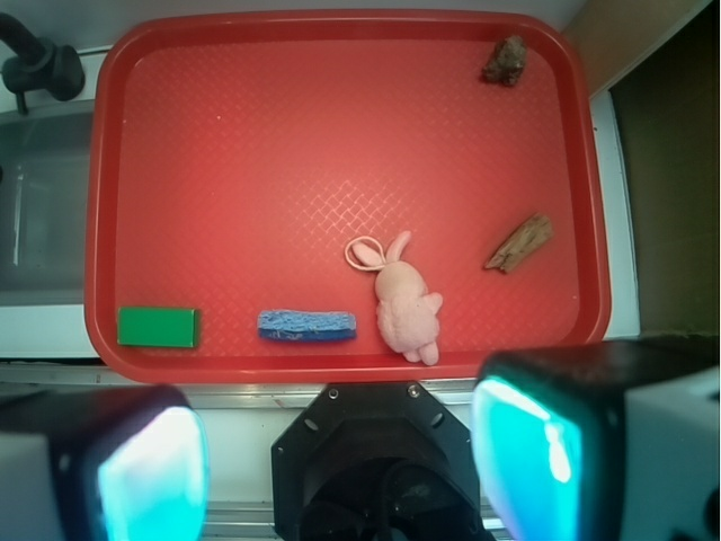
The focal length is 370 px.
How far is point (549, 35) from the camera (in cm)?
30.6
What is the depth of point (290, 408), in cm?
30.5
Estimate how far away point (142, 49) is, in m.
0.314
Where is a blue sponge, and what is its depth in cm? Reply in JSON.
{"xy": [306, 325], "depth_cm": 28.2}
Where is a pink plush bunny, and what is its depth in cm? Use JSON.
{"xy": [406, 310], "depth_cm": 27.9}
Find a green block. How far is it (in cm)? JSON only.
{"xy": [158, 327], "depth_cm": 29.1}
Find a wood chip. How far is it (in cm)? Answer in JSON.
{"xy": [521, 244], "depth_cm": 30.2}
